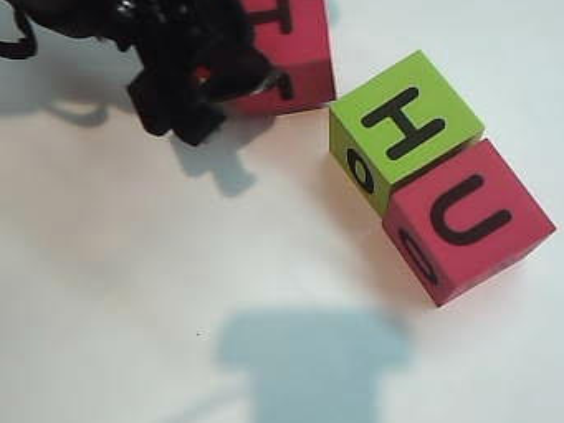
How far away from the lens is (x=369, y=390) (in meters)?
0.36

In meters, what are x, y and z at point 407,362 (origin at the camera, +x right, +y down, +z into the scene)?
(0.060, 0.072, 0.360)

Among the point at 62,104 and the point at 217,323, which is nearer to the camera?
the point at 217,323

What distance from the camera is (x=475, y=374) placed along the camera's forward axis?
1.169 feet

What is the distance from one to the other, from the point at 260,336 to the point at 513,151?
0.527 ft

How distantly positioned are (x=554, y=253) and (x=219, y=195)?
6.70 inches

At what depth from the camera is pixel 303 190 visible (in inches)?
15.53

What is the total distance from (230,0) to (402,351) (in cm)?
18.2

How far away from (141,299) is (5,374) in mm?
77

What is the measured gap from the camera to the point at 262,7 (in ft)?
1.23

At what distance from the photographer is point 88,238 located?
0.39 meters

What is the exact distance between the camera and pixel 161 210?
39.6cm

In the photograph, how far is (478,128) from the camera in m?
0.35

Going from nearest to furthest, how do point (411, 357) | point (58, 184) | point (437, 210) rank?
point (437, 210)
point (411, 357)
point (58, 184)

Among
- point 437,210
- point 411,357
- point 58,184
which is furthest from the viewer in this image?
point 58,184

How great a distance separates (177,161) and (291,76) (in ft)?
0.26

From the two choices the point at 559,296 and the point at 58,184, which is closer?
the point at 559,296

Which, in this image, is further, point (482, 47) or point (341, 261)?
point (482, 47)

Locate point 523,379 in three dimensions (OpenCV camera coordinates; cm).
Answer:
(11.2, 7.8, 35.4)

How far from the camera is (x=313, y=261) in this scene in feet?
1.25

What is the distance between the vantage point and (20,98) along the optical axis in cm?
42.6

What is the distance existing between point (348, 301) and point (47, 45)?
22.9 centimetres

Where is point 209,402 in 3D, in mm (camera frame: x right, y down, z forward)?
(-35, 93, 360)
